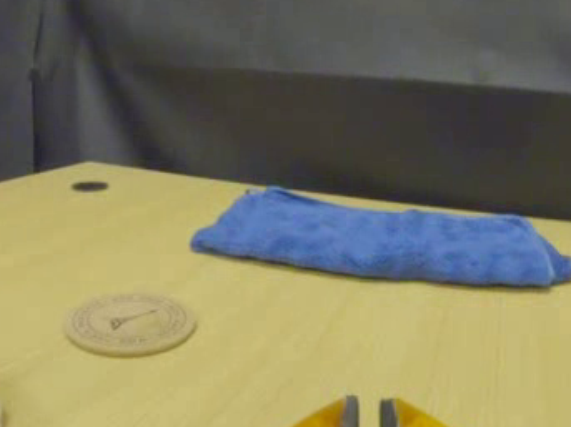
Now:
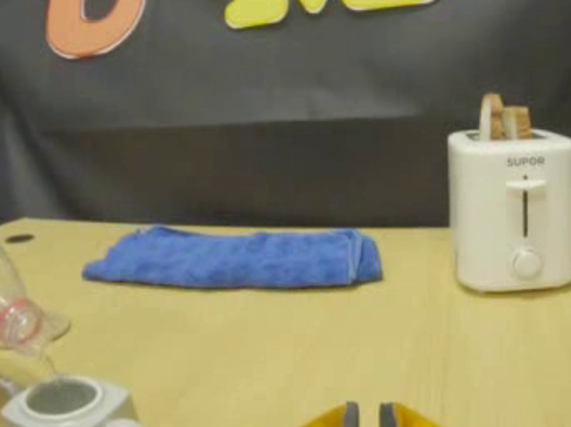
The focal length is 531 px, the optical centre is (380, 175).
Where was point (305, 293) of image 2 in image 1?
[493, 292]
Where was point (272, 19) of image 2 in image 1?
out of view
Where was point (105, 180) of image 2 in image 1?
[197, 125]
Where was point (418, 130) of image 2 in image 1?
out of view
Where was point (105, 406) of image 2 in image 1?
out of view
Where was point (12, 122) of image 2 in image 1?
[88, 53]
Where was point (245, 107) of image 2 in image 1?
[394, 61]
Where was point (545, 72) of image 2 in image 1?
out of view
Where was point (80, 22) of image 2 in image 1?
out of view
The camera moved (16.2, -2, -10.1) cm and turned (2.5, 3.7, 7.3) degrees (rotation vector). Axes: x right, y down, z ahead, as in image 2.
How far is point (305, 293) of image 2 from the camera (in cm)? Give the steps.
Same point in image 1: (493, 292)
Lens distortion: too large to triangulate
Depth ≈ 53.7 cm
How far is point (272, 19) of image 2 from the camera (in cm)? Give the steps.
Same point in image 1: out of view, so can't triangulate
Depth ≈ 77.8 cm
